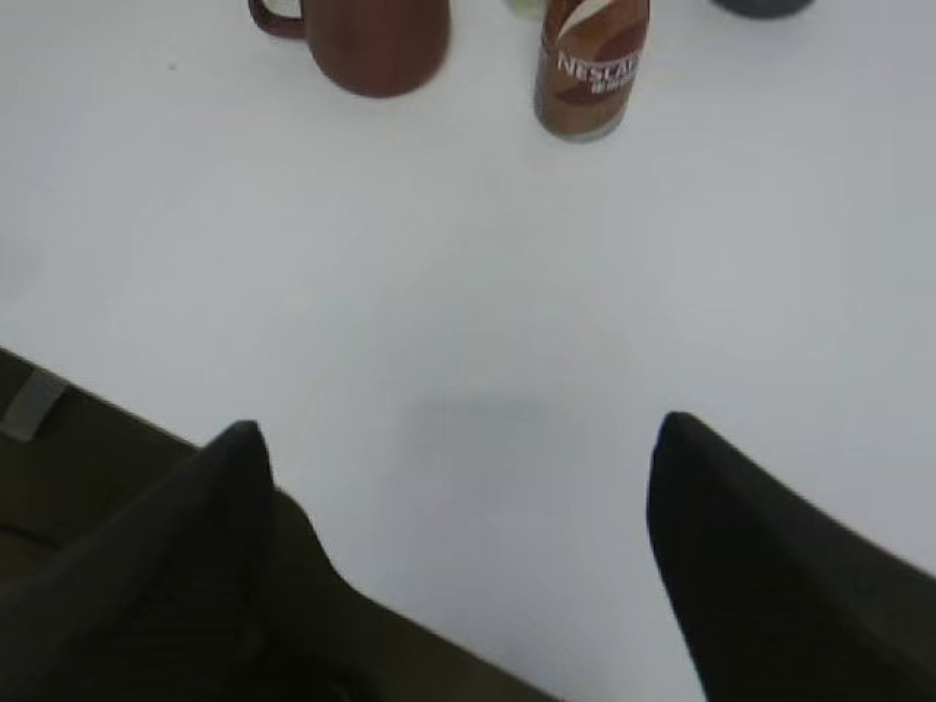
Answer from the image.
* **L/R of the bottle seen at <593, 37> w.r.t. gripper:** right
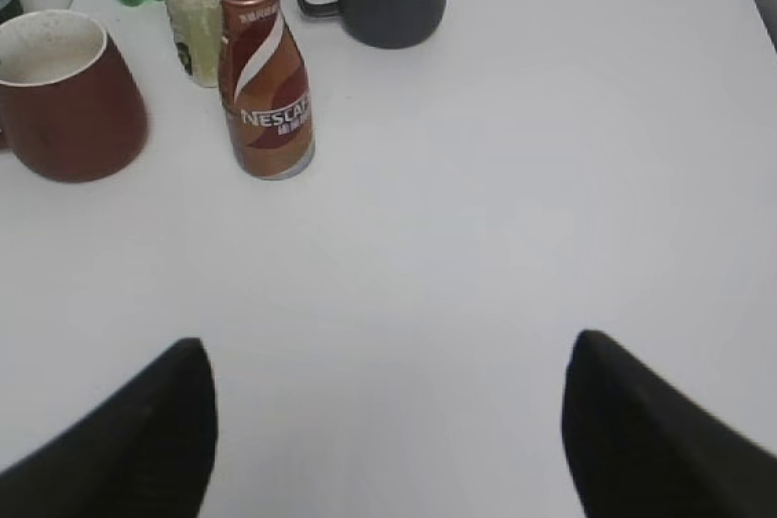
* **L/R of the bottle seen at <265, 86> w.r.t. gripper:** left
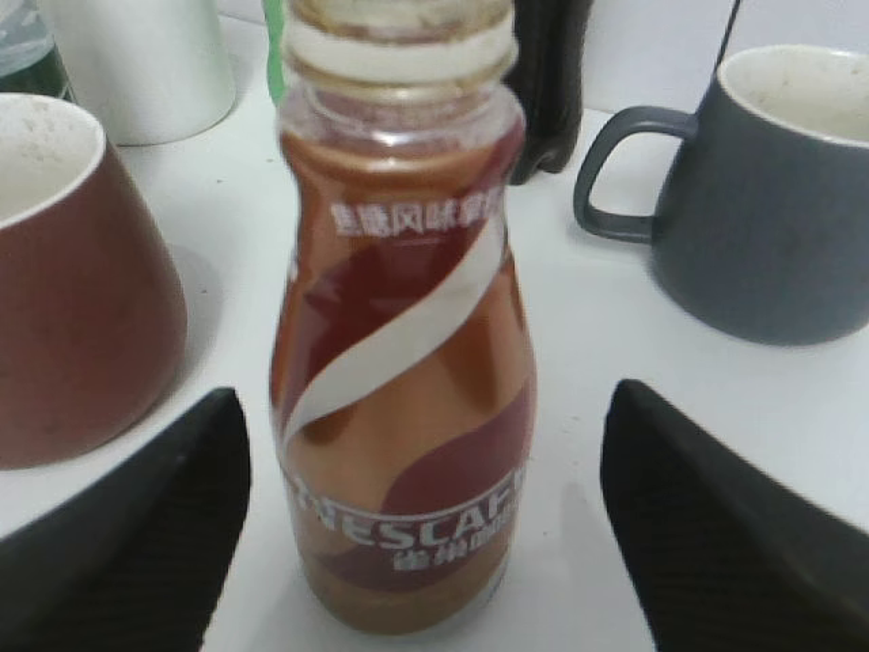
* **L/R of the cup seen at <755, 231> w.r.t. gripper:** right
